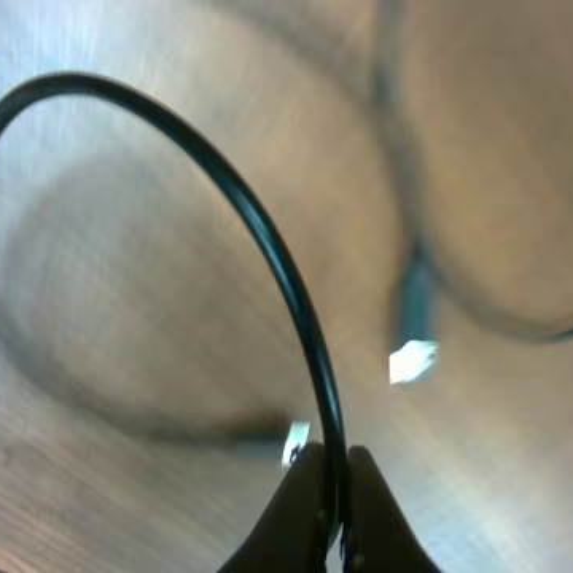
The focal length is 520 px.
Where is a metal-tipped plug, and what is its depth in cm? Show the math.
Location: (414, 349)
Endpoints: (409, 380), (426, 264)
Size in the image = √((426 - 409)² + (380 - 264)²) = 117 px
Physical size ≈ 4.7 cm
Distance = focal length · physical size / size in the image = 520 · 4.7 / 117 = 20.9 cm
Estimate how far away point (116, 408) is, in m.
0.169
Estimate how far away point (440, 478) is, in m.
0.220
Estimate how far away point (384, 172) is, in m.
0.185
